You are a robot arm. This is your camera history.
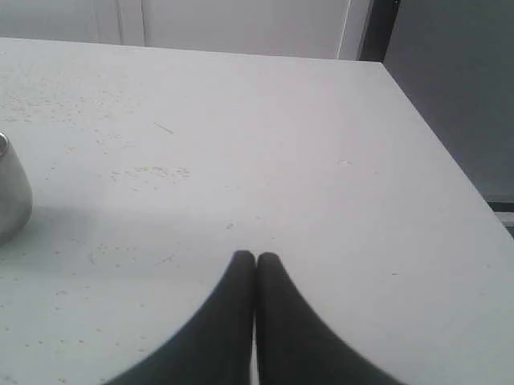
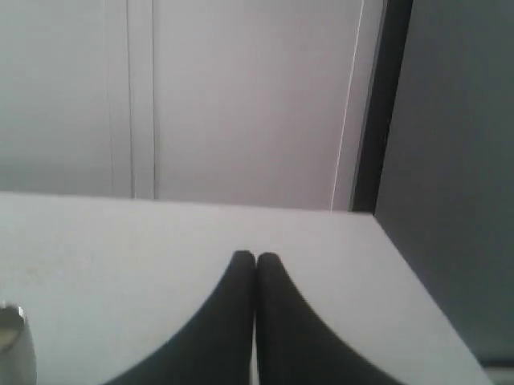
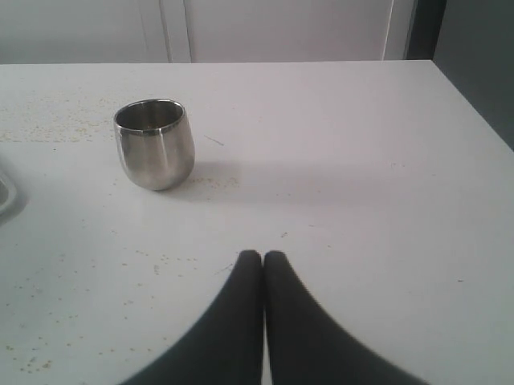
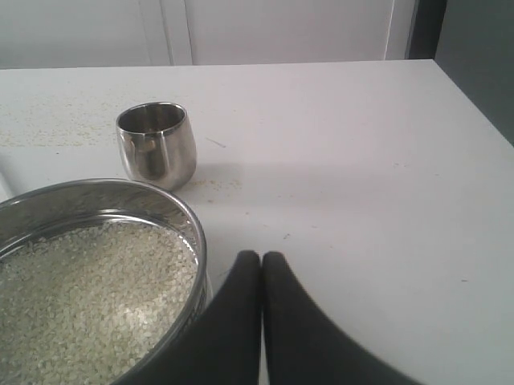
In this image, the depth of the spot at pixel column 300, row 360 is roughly 65 mm.
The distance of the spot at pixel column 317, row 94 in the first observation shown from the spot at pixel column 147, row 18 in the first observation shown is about 580 mm.
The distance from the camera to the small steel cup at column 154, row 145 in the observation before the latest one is 362 mm.
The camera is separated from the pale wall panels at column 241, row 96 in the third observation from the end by 1031 mm.
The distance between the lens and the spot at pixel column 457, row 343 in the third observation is 268 mm.
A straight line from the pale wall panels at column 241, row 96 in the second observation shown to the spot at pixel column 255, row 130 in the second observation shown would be 100 mm long.
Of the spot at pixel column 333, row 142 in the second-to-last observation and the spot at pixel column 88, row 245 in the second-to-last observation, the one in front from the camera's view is the spot at pixel column 88, row 245 in the second-to-last observation.
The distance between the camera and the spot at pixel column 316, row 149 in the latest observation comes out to 463 mm.
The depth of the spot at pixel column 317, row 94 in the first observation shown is 568 mm.
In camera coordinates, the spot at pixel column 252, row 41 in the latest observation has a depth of 927 mm.
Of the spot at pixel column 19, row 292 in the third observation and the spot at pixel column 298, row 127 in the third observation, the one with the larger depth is the spot at pixel column 298, row 127 in the third observation.
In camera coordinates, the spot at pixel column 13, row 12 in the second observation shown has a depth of 971 mm.
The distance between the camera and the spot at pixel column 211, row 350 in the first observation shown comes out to 69 mm.
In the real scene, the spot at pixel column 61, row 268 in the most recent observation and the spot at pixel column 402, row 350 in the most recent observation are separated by 259 mm, point to point.
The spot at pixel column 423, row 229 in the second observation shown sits 739 mm from the camera.
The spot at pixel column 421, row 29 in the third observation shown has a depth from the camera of 907 mm.
